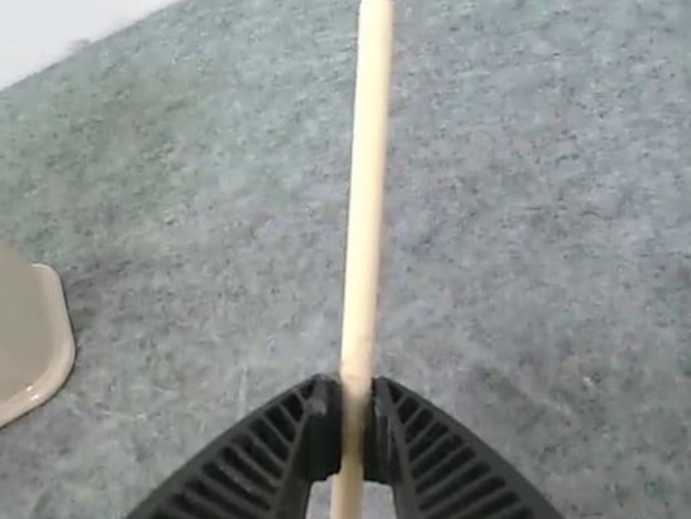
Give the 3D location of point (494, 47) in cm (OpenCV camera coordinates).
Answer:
(6.4, -9.2, 29.1)

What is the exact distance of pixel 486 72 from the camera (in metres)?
0.28

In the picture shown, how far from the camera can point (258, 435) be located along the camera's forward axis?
0.377 feet

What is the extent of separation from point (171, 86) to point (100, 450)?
19.6cm

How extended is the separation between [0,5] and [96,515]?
29.5 cm

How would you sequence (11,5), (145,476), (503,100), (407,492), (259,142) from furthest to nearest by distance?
(11,5), (259,142), (503,100), (145,476), (407,492)

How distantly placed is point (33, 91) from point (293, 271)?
239 mm

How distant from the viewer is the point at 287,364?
0.23 meters

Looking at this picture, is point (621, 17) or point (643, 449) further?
point (621, 17)

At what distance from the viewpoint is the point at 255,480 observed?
10.3cm

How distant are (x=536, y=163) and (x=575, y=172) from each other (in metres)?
0.01

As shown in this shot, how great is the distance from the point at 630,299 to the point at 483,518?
131 millimetres

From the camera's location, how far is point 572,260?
0.712ft

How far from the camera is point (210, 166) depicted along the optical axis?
30.9 centimetres

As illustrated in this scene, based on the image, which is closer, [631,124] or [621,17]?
[631,124]

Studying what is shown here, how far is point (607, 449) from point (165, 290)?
17.5 centimetres

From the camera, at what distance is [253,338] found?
0.798 ft

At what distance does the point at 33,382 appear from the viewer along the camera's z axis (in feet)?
0.85

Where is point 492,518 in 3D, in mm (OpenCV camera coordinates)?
(20, 35, 90)

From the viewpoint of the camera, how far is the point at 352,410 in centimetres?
13.4

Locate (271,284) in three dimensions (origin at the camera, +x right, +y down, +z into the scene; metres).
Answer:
(-0.028, 0.010, 0.255)

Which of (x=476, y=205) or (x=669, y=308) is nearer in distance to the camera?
(x=669, y=308)

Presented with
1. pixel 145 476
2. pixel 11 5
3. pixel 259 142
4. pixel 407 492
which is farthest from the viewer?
pixel 11 5
